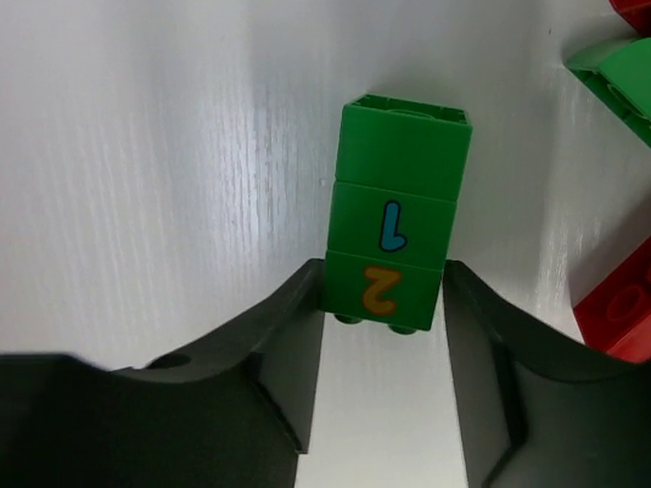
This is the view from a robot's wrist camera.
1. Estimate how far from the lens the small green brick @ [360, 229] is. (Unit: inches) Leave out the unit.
4.9
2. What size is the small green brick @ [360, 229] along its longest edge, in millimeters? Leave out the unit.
31
